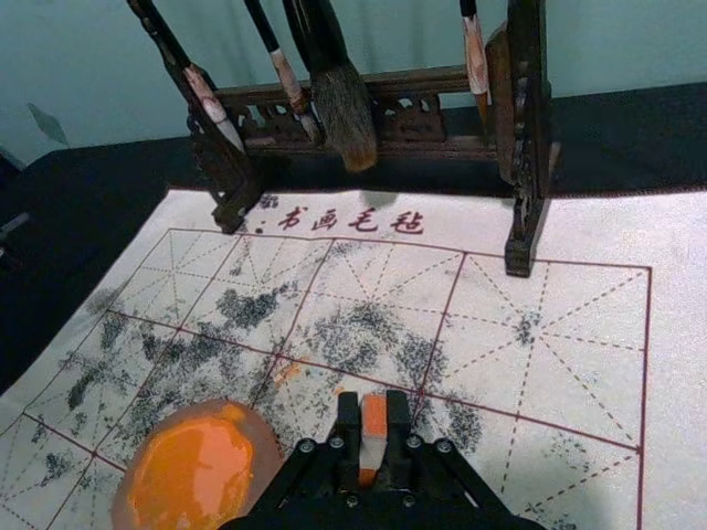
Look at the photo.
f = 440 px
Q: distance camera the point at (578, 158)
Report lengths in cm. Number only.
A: 29.5
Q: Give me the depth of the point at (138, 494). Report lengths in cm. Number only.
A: 24.1
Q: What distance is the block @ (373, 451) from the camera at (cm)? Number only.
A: 14.7
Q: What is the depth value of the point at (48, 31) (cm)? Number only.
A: 50.8
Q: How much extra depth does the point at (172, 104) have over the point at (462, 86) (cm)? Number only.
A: 29.9
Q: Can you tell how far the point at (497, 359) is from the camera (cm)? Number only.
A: 22.9
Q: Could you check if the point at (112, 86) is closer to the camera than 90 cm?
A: Yes
